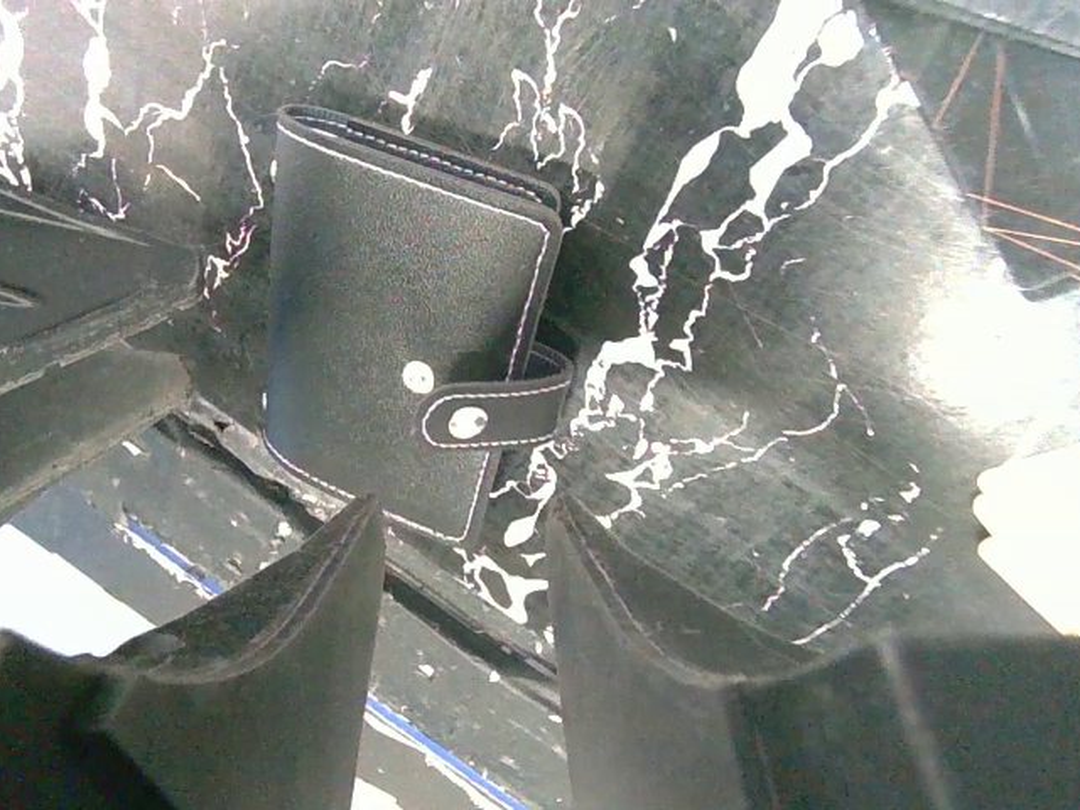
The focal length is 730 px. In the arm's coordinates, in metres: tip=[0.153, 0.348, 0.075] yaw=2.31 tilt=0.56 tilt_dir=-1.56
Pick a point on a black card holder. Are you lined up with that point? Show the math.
Black card holder: at (419, 383)
Spot straight below the gripper: (523, 428)
Gap right in the image ≈ -0.031 m
Gap up in the image ≈ 0.004 m
Image right, in the arm's axes = (cos(yaw), sin(yaw)) = (cos(2.31), sin(2.31)) = (-0.674, 0.739)
Image up, in the arm's axes = (-sin(yaw), cos(yaw)) = (-0.739, -0.674)
Move = gap right × image right + gap up × image up = -0.031 × (-0.674, 0.739) + 0.004 × (-0.739, -0.674) = (0.018, -0.026) m
Target = tip + move = (0.153, 0.348) + (0.018, -0.026) = (0.171, 0.322) m
Length of the move = √(0.018² + (-0.026)²) = 0.032 m
Lined up (within 0.02 m)? 0.032 ≥ 0.02, so no
